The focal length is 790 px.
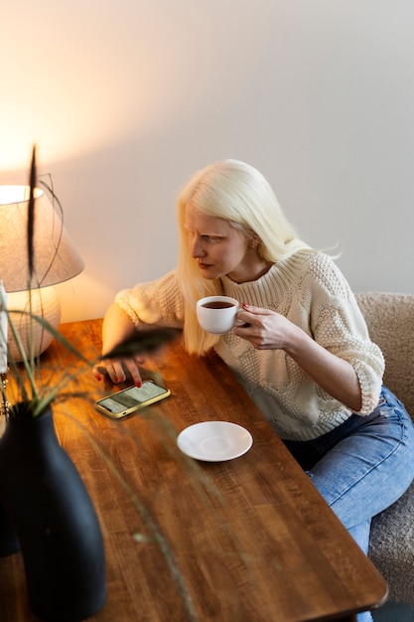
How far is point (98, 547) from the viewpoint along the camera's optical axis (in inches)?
43.3

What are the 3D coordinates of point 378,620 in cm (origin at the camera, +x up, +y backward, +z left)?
(-81, -206, -45)

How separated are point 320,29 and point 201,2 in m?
0.35

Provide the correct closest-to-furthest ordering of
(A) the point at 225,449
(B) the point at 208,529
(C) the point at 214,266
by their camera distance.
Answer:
1. (B) the point at 208,529
2. (A) the point at 225,449
3. (C) the point at 214,266

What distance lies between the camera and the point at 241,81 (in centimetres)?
221

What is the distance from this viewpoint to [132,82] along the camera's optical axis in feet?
6.98

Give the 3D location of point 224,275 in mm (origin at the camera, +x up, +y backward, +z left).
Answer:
(87, -1948, -44)

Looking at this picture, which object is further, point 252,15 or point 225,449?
point 252,15

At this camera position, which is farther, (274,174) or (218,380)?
(274,174)

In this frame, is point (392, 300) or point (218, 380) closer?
point (218, 380)

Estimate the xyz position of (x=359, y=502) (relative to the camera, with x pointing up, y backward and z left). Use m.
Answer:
(-0.41, -1.68, -0.32)

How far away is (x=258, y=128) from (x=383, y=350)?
72 cm

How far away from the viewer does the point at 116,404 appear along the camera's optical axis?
5.65 ft

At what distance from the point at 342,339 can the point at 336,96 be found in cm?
87

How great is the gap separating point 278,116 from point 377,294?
0.59m

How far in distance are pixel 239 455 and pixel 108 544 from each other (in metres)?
0.33

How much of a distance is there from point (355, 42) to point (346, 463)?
1.22 metres

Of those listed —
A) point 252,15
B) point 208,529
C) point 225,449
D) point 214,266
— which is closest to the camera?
point 208,529

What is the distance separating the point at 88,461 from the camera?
4.96 feet

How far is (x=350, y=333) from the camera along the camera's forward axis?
1774 mm

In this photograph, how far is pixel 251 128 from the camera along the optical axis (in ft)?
7.41

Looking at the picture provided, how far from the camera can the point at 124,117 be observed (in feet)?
7.06

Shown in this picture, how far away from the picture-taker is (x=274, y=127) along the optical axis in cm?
228
